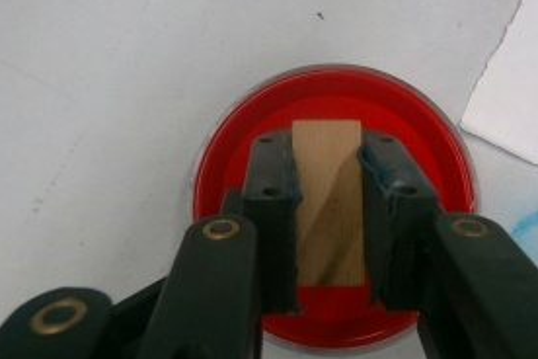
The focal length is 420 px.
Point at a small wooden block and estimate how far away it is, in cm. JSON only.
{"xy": [324, 139], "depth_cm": 9.7}
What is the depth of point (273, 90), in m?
0.117
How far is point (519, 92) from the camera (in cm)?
12.6
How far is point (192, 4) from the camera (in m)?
0.137
